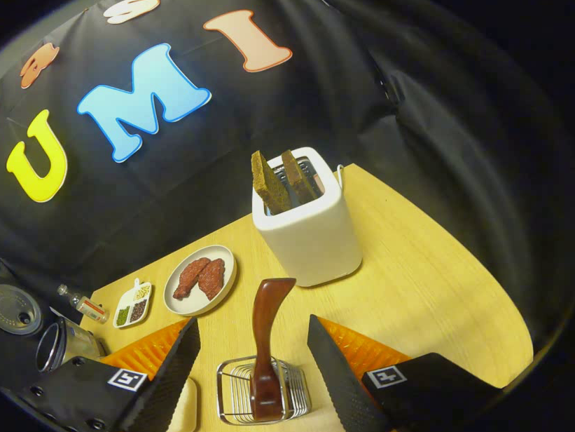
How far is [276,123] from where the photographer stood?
24.12 inches

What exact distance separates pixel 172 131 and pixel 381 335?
2.272ft

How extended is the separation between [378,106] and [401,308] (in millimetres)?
691

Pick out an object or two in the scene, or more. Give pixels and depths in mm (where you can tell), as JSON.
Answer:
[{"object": "wire chopstick holder", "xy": [231, 400]}, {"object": "small bottle", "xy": [84, 306], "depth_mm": 411}, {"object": "white toaster", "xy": [310, 234], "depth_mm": 272}, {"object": "brown wooden spoon", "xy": [265, 329], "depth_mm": 174}]

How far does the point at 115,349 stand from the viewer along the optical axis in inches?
13.60

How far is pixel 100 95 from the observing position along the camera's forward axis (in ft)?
1.257

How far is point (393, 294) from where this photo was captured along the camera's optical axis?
27.7 cm

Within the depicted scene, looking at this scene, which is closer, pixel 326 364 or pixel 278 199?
pixel 326 364

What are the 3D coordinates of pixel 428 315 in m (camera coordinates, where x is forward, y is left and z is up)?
(0.225, -0.194, -0.140)

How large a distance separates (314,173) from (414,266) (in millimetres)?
219

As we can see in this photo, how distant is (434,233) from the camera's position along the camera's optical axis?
325mm

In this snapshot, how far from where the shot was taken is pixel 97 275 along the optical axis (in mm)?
639

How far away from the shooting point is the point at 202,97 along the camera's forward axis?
51.0 centimetres

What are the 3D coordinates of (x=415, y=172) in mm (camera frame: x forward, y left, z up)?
(665, -445, 173)

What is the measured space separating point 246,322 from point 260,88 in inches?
25.93

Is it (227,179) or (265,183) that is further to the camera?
(227,179)

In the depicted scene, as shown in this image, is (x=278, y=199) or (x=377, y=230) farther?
(x=377, y=230)

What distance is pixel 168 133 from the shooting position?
1.730 ft
